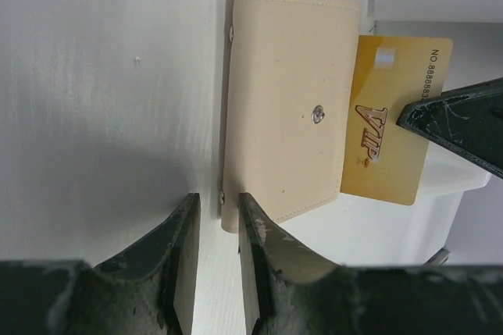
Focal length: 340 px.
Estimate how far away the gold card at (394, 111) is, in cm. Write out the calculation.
Actual size ≈ 8.6 cm
Edge pixels: (379, 200), (407, 37)
Apparent size = √((407 − 379)² + (200 − 37)²) = 165 px
Depth = focal length × actual size ÷ apparent size = 340 × 8.6 ÷ 165 = 17.7 cm
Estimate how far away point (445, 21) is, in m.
0.18
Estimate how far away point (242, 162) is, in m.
0.15
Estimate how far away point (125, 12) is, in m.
0.11
